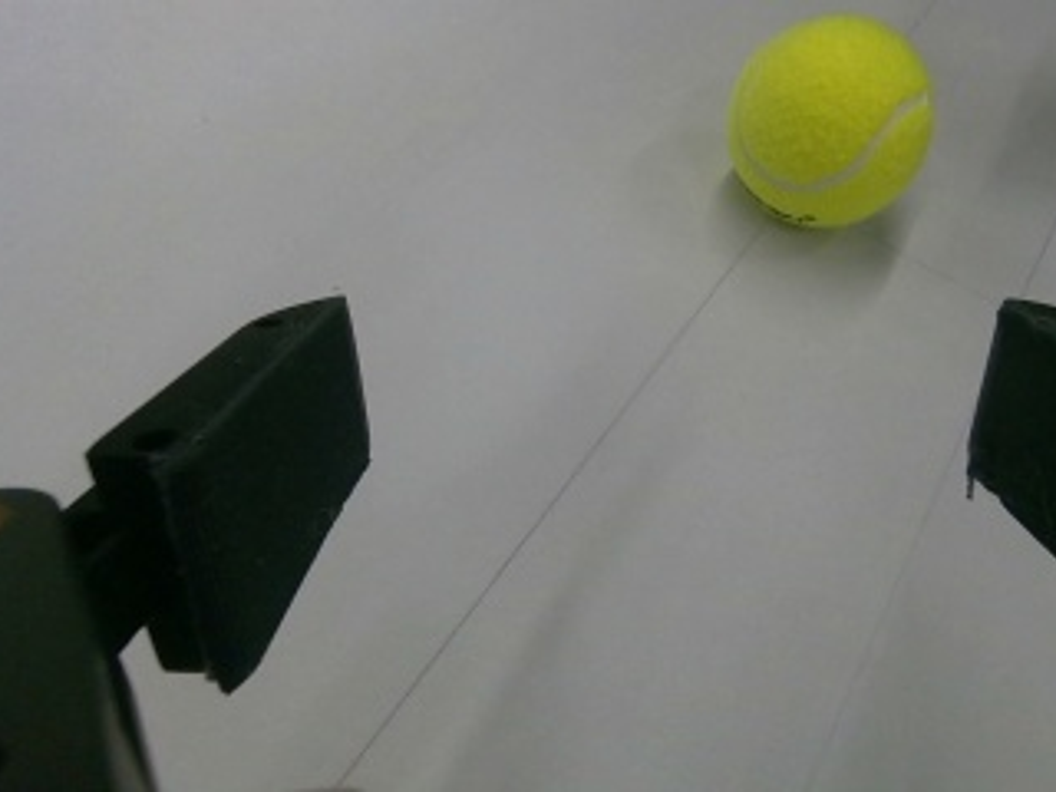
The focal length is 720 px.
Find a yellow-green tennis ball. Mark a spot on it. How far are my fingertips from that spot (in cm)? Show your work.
Where the fingertips would meet: at (655, 365), depth ≈ 10.8 cm
Yellow-green tennis ball: at (829, 103), depth ≈ 21.2 cm
Ahead = object depth - fingertip depth = 21.2 - 10.8 = 10.4 cm
Right of the fingertips ≈ 5.6 cm
Down from the fingertips ≈ -8.2 cm
Total distance = sqrt(ahead^2 + right^2 + down^2) = sqrt(10.4^2 + 5.6^2 + (-8.2)^2) = 14.4 cm
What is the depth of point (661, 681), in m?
0.179
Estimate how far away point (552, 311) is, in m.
0.231
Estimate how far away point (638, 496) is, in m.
0.203
